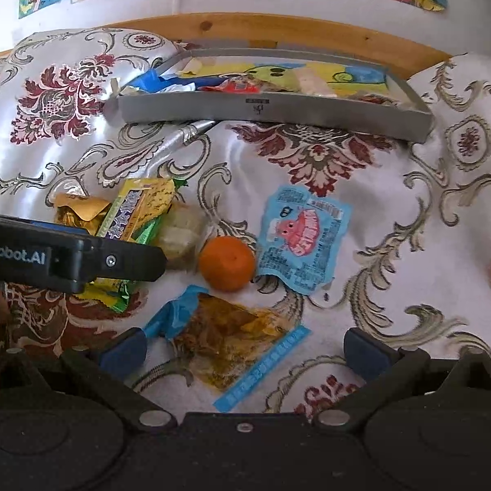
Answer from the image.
For a person facing the camera, which one is on their right, the orange ball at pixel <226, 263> or the light blue packet at pixel <303, 227>?
the orange ball
Which sits closer to the frame's right border: the light blue packet at pixel <303, 227> or the orange ball?
the light blue packet
